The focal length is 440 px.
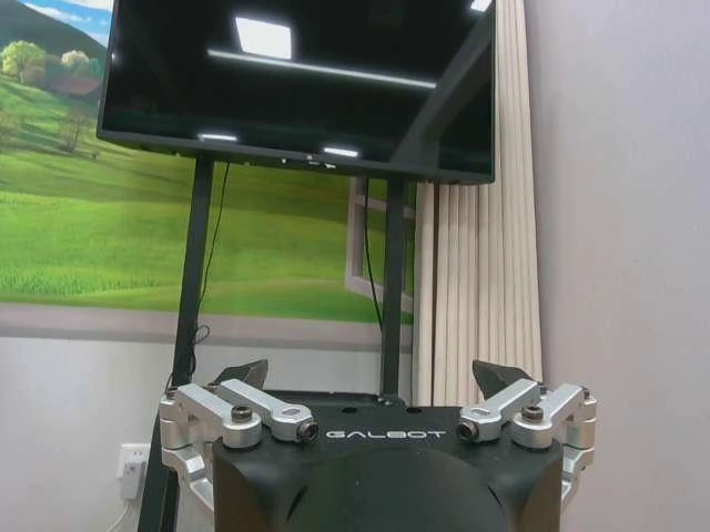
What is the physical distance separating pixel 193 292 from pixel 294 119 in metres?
0.483

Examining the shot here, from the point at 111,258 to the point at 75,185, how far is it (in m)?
0.218

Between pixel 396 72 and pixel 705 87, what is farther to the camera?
pixel 396 72

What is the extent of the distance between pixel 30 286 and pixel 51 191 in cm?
25.3

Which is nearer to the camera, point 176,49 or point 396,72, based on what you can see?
point 176,49

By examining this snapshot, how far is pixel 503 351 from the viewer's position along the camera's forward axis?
117.7 centimetres

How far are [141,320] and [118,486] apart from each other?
1.348 feet

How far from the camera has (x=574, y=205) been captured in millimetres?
1159

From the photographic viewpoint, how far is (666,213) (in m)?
0.895

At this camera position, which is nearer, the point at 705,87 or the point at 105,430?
the point at 705,87

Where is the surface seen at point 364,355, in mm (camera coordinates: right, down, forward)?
(49, 241, 1239)

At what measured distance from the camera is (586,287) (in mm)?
1104

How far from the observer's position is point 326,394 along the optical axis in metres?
1.078

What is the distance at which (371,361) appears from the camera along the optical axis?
1241mm

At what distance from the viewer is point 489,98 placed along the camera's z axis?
1.137 m

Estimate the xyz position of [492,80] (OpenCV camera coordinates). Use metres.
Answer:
(0.385, -0.507, 1.145)

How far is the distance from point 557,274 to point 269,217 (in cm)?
82.4

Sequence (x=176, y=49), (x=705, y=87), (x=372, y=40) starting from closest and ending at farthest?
(x=705, y=87) → (x=176, y=49) → (x=372, y=40)

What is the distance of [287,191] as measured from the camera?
1.256 metres

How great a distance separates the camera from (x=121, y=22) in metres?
0.988

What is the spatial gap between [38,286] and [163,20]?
28.54 inches

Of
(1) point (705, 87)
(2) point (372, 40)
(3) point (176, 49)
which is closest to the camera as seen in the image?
(1) point (705, 87)

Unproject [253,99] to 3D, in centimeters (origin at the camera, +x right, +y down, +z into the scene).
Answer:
(-22.1, -40.6, 102.3)
